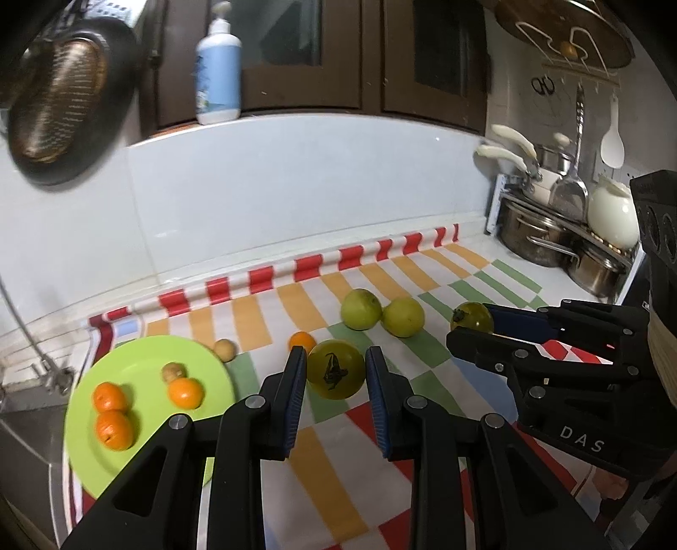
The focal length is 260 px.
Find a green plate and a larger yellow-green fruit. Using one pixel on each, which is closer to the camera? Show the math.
Green plate: pixel (132, 365), depth: about 23.7 cm
Larger yellow-green fruit: pixel (334, 371), depth: about 11.4 cm
Compare the depths: 11.4 < 23.7
Answer: larger yellow-green fruit
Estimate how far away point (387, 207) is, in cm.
44.3
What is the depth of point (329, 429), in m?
0.212
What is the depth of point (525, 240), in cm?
47.3
